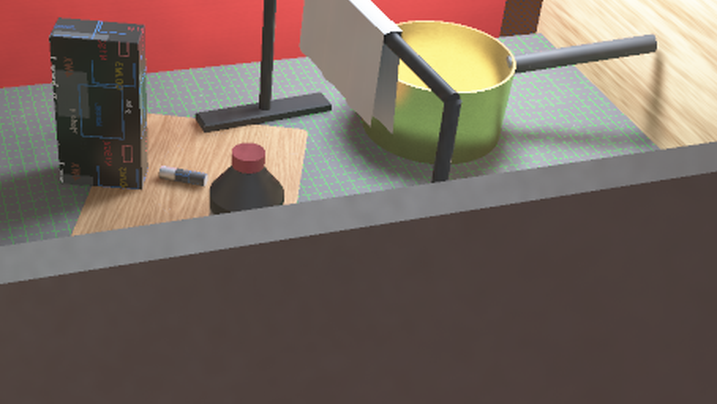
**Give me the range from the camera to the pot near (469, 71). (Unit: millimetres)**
1370 mm

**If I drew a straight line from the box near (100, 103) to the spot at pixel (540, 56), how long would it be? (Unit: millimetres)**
505 mm

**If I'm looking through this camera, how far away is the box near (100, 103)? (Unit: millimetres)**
1115 mm

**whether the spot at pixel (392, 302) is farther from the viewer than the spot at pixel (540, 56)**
no

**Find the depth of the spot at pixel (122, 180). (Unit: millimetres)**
1170 mm

